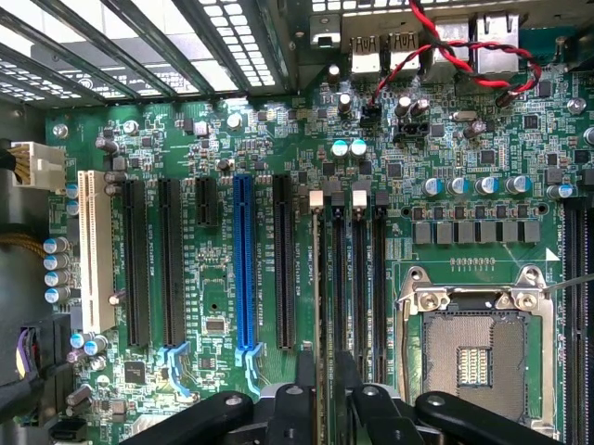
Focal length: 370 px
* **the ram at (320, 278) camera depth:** 8 in.
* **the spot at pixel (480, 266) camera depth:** 7 in.
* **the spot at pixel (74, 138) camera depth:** 8 in.
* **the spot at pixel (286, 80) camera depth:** 7 in.
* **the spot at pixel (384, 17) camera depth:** 6 in.
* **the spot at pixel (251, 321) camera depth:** 8 in.
